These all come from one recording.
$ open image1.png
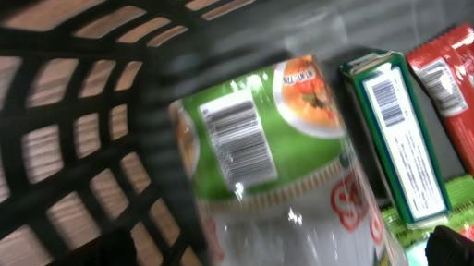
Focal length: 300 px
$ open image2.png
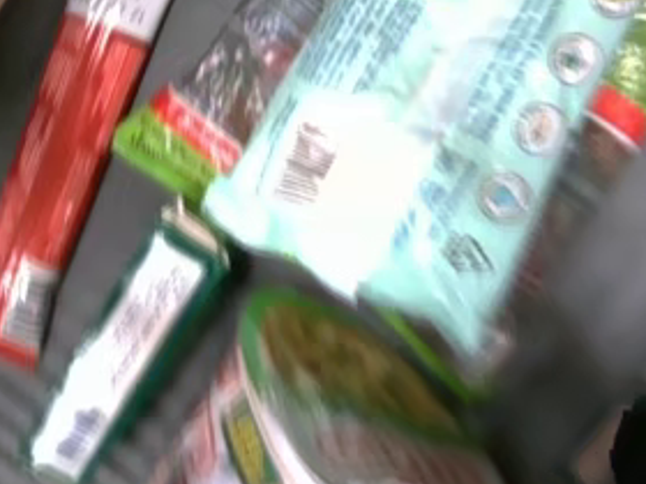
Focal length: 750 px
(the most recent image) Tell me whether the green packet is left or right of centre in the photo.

Left

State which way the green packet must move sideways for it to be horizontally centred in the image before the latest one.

Left

